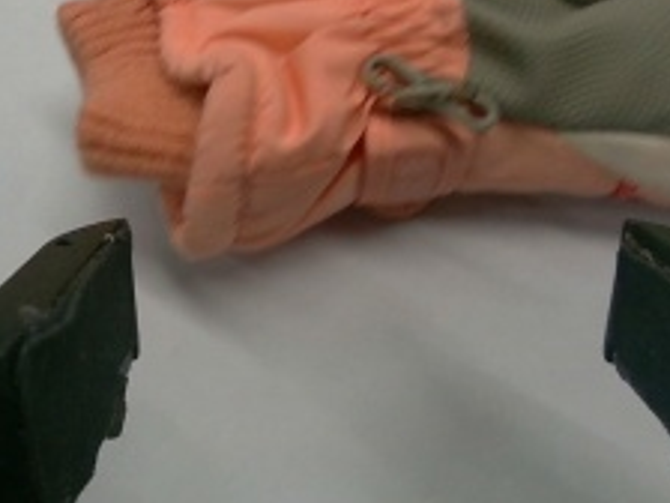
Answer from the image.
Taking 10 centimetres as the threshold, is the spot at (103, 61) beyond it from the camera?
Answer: yes
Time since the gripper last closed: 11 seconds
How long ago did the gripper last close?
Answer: 11 seconds ago
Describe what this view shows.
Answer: An orange and grey padded item that looks like a glove lies on a plain pale surface near the top of the view. Two dark gripper jaws reach in from the left and right edges, with empty surface between them.
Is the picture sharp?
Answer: No, the picture is rather soft and blurry.
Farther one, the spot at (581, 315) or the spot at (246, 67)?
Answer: the spot at (581, 315)
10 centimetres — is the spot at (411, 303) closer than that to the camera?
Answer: no
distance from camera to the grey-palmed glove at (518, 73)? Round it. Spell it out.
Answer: thirteen centimetres
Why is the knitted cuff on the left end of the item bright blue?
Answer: The knitted cuff isn't blue; it's orange.
